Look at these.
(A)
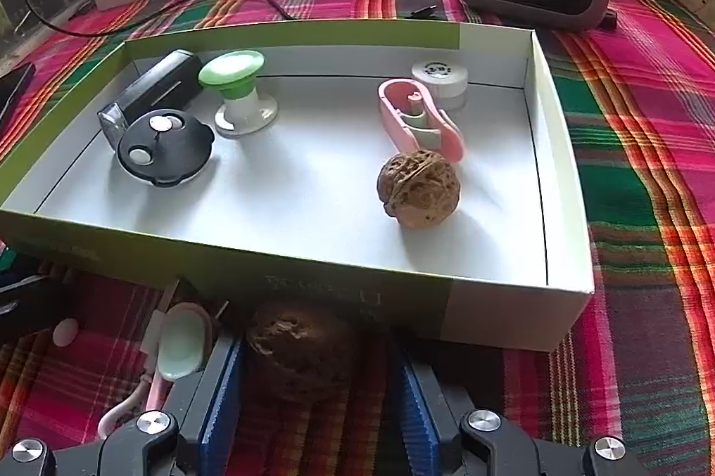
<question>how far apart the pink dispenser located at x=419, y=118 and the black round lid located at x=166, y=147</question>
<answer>About 4.3 in apart.</answer>
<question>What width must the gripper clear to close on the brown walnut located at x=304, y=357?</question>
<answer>Best guess: 1.1 in.</answer>
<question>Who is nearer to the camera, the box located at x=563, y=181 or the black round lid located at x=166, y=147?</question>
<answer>The closer one is the box.</answer>
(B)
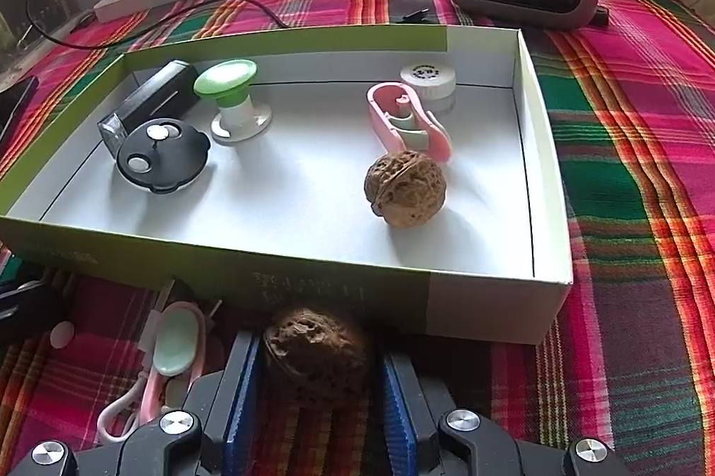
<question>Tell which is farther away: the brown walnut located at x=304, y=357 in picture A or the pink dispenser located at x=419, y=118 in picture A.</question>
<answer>The pink dispenser is more distant.</answer>
